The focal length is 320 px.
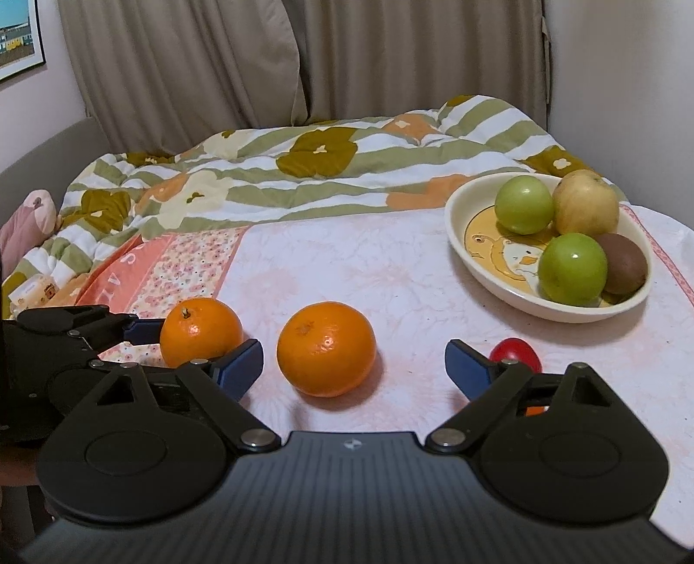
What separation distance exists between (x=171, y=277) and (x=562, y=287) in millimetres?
346

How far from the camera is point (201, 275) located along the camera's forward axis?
0.295 m

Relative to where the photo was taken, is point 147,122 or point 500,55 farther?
point 147,122

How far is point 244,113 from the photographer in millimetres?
1154

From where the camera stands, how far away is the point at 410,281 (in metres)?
0.253

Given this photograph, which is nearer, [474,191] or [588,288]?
[588,288]

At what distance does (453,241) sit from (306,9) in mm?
1153

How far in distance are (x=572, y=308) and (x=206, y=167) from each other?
1056 millimetres

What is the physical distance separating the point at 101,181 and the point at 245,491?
1355 mm

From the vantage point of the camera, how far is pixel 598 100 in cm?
73.3

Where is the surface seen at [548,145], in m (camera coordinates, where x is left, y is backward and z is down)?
(-0.578, -0.767, -0.360)

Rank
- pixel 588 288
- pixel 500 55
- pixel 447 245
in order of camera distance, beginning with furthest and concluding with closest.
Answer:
1. pixel 500 55
2. pixel 447 245
3. pixel 588 288

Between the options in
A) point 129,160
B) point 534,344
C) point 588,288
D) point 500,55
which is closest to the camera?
point 588,288

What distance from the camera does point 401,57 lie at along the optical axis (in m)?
1.060

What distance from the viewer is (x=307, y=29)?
0.936 m

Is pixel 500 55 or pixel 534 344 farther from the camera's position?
pixel 500 55

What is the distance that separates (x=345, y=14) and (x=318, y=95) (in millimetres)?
357

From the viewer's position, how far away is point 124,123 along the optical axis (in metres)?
1.174

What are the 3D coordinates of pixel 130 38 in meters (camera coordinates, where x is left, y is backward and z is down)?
(0.978, -0.896, -1.026)

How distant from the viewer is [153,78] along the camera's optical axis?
1.067 m

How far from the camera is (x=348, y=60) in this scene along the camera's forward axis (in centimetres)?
106.1

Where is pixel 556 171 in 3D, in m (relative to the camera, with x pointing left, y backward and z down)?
(-0.530, -0.685, -0.253)

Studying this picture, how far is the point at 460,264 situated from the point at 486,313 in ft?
0.178
